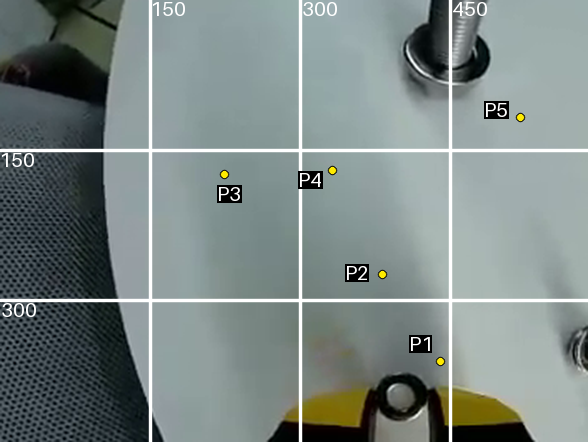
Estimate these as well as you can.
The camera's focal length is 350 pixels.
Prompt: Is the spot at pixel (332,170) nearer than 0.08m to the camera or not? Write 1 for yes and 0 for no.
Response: 0

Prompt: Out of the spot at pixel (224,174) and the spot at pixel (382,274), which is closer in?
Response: the spot at pixel (382,274)

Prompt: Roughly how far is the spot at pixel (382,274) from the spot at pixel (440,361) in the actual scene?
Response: roughly 0.040m

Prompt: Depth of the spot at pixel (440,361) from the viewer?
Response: roughly 0.113m

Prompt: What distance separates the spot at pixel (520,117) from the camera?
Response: roughly 0.124m

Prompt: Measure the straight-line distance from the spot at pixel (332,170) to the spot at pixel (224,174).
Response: roughly 0.049m

